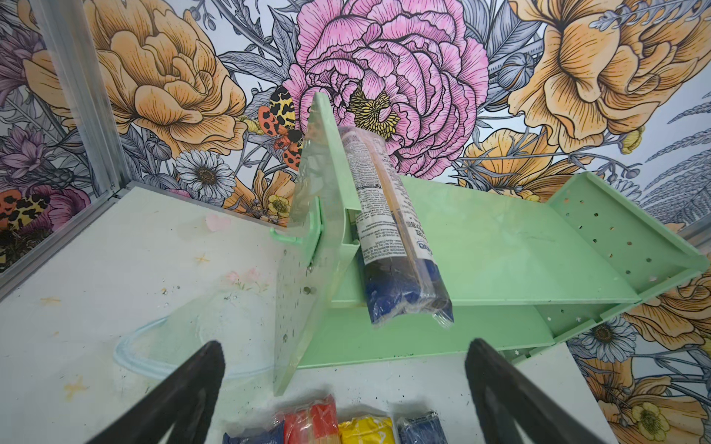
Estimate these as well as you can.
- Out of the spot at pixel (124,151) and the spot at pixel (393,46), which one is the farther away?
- The spot at pixel (124,151)
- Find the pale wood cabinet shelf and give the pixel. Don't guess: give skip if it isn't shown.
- skip
